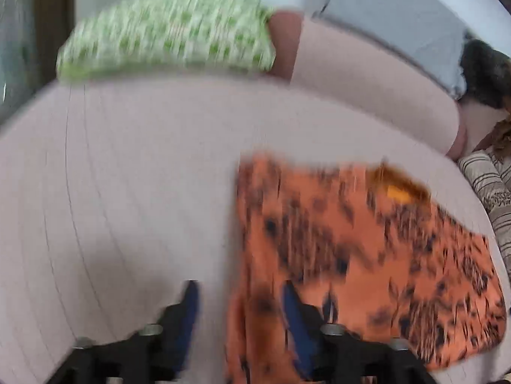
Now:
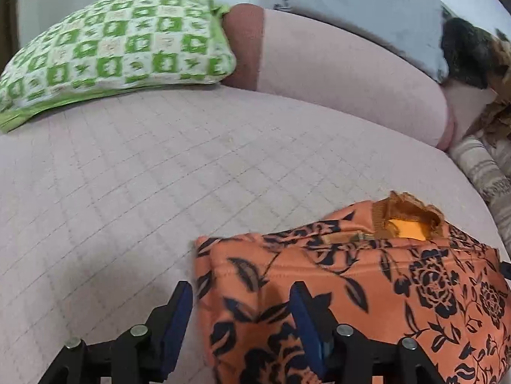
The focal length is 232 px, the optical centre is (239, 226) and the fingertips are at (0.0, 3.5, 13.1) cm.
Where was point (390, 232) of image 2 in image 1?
[379, 191]
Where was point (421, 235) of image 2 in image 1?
[407, 200]
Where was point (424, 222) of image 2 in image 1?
[413, 195]
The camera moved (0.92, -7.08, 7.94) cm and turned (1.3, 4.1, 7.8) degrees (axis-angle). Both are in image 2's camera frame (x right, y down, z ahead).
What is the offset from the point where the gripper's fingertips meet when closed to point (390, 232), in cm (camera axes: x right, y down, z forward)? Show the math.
Match in image 1: (379, 191)
Lens distortion: too large to triangulate
Estimated depth ≈ 20.7 cm
Right of the camera ≈ 15.9 cm
Down from the camera ≈ 0.7 cm
From the fingertips = (right, down, depth) − fingertips = (15.9, 0.7, 20.7) − (0.0, 3.5, 13.1) = (15.9, -2.8, 7.6) cm
If I closed now, would that point be between the fingertips? no
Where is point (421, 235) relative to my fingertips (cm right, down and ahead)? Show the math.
Match in image 1: (407, 200)
Lens distortion: too large to triangulate
Estimated depth ≈ 22.3 cm
Right of the camera ≈ 22.8 cm
Down from the camera ≈ 1.2 cm
From the fingertips = (right, down, depth) − fingertips = (22.8, 1.2, 22.3) − (0.0, 3.5, 13.1) = (22.8, -2.3, 9.2) cm
If I closed now, would that point be between the fingertips? no
